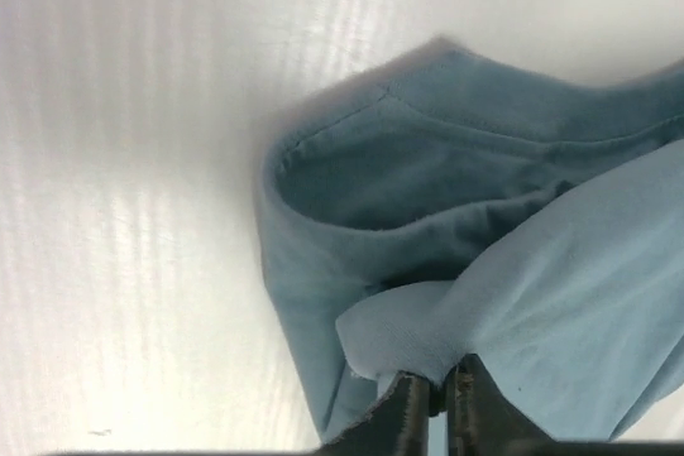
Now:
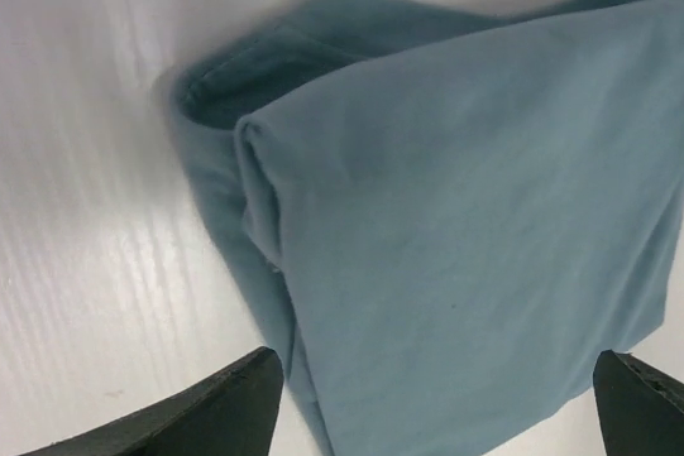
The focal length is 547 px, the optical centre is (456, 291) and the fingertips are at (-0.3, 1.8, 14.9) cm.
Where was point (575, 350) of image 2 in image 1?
[612, 411]
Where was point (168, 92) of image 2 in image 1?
[262, 165]
